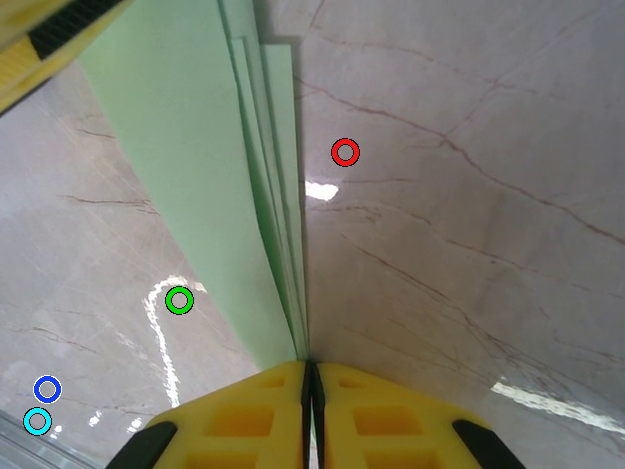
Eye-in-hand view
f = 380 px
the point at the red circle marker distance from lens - 62 mm
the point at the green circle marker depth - 99 mm
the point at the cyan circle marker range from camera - 199 mm
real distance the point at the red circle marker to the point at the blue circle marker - 183 mm
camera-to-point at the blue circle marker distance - 170 mm
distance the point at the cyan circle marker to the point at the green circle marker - 168 mm
